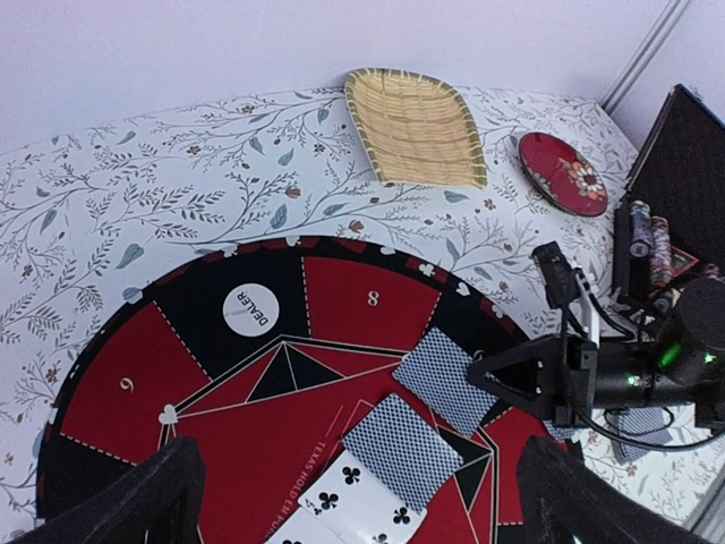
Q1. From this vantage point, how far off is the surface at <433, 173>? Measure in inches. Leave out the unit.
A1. 16.1

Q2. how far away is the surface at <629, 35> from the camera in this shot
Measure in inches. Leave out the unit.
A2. 21.2

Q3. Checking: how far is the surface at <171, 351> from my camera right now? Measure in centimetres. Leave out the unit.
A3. 28.1

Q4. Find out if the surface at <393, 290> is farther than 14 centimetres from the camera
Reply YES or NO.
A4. YES

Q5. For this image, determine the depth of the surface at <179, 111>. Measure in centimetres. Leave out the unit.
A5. 41.5

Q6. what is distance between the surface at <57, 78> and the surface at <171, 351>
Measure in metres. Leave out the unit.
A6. 0.336

